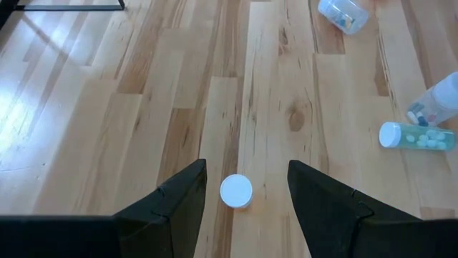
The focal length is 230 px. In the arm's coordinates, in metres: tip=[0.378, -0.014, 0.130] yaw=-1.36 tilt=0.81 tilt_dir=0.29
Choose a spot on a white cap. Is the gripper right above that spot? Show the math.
White cap: pixel (236, 190)
Spot straight below the gripper: (252, 200)
Offset right in the picture ≈ -0.013 m
Offset up in the picture ≈ 0.008 m
Picture right, in the arm's axes = (cos(yaw), sin(yaw)) = (cos(-1.36), sin(-1.36)) = (0.209, -0.978)
Picture up, in the arm's axes = (-sin(yaw), cos(yaw)) = (0.978, 0.209)
Move = offset right · picture right + offset up · picture up = -0.013 · (0.209, -0.978) + 0.008 · (0.978, 0.209) = (0.005, 0.014) m
Target = tip + move = (0.378, -0.014) + (0.005, 0.014) = (0.383, 0.000) m
Length of the move = √(0.005² + 0.014²) = 0.015 m
Lined up (within 0.02 m)? 0.015 < 0.02, so yes
